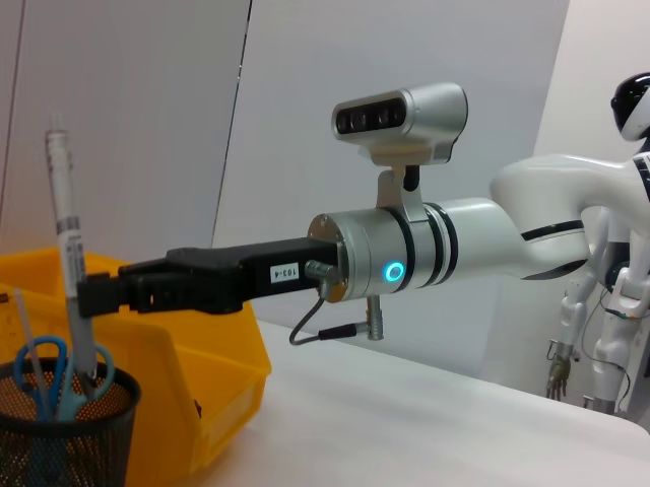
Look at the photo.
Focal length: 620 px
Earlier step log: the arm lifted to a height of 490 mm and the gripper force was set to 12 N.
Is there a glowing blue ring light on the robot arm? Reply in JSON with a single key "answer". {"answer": "yes"}
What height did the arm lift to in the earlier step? 490 mm
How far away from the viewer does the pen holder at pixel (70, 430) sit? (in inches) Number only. 11.5
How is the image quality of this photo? Evenly lit, slightly soft and grainy
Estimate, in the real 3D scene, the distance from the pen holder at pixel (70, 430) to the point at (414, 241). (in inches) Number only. 9.2
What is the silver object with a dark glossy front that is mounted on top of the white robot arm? It is a camera attached to the robot arm.
